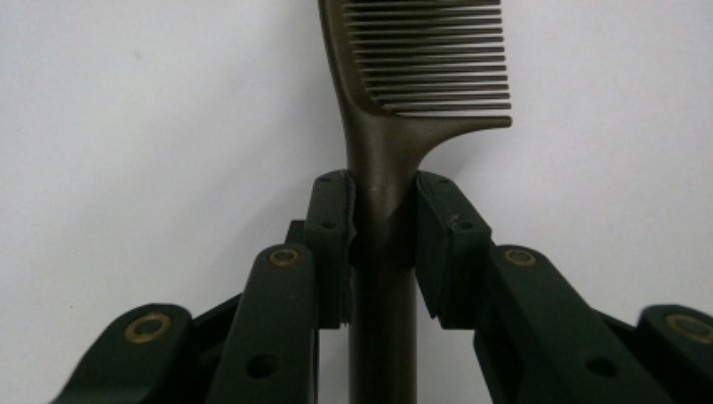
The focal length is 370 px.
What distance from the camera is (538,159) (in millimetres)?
127

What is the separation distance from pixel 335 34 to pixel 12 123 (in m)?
0.122

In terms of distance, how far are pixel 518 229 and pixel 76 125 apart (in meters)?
0.160

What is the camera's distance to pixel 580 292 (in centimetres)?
12.5

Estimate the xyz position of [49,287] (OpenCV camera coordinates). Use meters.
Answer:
(-0.107, 0.029, 0.126)

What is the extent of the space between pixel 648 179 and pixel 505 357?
102 millimetres

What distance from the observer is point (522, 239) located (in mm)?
126

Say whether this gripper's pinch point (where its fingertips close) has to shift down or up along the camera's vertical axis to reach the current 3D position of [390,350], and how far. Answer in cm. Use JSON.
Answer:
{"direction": "down", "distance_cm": 3.6}

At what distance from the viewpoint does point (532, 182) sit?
127 mm

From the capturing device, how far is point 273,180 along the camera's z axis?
0.418 ft

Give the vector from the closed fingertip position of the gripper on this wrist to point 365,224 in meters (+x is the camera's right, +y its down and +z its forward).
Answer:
(-0.007, 0.004, -0.016)

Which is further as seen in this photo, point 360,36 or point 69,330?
point 69,330

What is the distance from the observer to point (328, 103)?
0.423 feet

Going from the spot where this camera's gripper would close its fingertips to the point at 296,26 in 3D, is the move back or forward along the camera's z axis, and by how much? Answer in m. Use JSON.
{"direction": "forward", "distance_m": 0.019}

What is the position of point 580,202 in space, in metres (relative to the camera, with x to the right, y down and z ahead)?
(0.078, 0.000, 0.126)

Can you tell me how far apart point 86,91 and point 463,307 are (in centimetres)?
14.4

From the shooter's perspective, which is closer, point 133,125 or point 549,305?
point 549,305

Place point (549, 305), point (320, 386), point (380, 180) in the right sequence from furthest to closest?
point (320, 386)
point (380, 180)
point (549, 305)

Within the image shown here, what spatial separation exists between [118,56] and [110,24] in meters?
0.012

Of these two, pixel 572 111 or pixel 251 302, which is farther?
pixel 572 111

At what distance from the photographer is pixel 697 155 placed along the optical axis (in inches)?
5.00

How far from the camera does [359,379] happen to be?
0.311ft

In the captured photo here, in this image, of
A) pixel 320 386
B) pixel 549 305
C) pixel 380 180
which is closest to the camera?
pixel 549 305

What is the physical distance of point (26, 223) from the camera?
0.127 metres

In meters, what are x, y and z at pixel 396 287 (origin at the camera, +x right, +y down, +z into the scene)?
(0.010, 0.022, 0.094)

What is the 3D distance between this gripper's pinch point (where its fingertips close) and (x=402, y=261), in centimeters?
2.2

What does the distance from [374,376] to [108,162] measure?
0.115 metres
